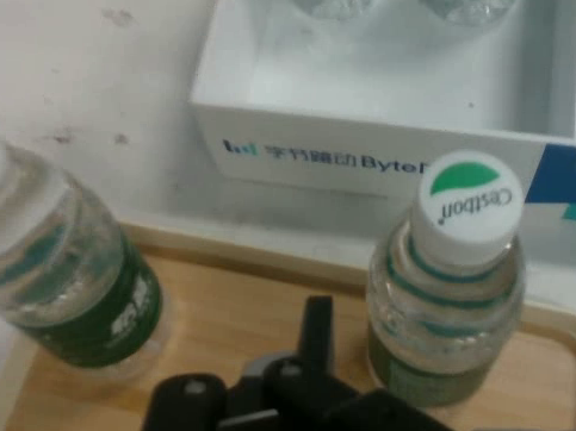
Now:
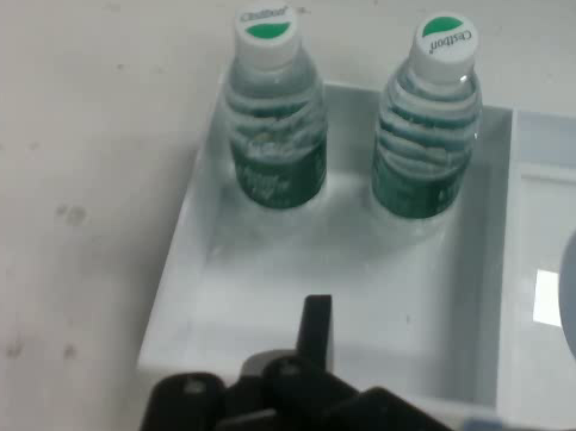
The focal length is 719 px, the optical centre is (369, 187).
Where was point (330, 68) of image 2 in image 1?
out of view
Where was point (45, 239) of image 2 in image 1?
[94, 40]
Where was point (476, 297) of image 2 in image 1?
[546, 82]
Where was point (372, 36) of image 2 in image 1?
out of view
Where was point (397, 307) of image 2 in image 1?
[461, 94]
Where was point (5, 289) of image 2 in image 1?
[55, 85]
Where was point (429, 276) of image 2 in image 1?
[495, 65]
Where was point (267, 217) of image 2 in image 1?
[320, 5]
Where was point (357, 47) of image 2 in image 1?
out of view
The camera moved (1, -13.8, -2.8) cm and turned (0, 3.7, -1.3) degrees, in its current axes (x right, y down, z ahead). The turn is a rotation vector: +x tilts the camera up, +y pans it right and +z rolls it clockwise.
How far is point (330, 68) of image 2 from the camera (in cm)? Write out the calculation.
Match in image 1: out of view, so can't triangulate
Depth ≈ 57.1 cm
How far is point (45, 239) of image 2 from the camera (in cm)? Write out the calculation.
Match in image 1: (94, 40)
Lens distortion: small
Corrected for the turn = (94, 40) rotated by (0, -3.7, 1.3) degrees = (43, 29)
Parallax in y = 29 − 239 = -210 px
Pixels from centre = 29 − 187 = -158 px
Depth = (focal length × move down − pixels from centre × move ahead) ÷ parallax = (719 × (-13.8) − (-158) × (-2.8)) ÷ (-210) = (-9922.2 − 442.4) ÷ (-210) = -10364.6 ÷ (-210) = 49.4 cm
